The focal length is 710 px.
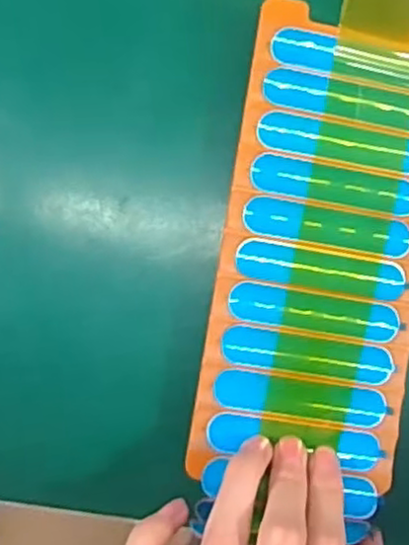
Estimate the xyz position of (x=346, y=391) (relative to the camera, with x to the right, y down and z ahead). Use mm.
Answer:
(51, 43, 249)

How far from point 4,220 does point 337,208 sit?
121mm

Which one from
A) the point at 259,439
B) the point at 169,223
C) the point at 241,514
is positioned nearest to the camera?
the point at 241,514

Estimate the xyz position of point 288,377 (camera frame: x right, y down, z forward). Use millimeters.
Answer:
(30, 37, 248)

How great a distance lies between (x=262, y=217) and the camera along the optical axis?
10.20 inches

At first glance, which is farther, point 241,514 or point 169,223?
point 169,223

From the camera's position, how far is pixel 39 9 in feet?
0.92

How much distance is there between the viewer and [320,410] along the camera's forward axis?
0.25 metres

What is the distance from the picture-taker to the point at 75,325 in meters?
0.27

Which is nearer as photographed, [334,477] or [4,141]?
[334,477]

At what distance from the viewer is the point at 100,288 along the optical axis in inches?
10.67

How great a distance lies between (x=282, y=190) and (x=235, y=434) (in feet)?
0.29

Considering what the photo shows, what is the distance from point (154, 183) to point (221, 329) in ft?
0.21

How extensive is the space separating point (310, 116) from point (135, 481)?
0.480 feet

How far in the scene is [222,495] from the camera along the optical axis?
0.751ft

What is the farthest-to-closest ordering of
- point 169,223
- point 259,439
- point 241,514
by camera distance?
point 169,223, point 259,439, point 241,514

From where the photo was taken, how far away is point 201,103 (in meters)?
0.28

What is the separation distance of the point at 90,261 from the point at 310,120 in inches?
3.79

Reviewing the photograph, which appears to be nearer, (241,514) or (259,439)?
(241,514)

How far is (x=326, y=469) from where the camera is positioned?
24.4cm

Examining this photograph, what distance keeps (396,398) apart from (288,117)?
111mm

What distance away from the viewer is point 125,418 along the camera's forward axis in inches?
10.40

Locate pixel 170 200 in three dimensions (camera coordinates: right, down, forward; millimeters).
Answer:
(-12, -27, 277)
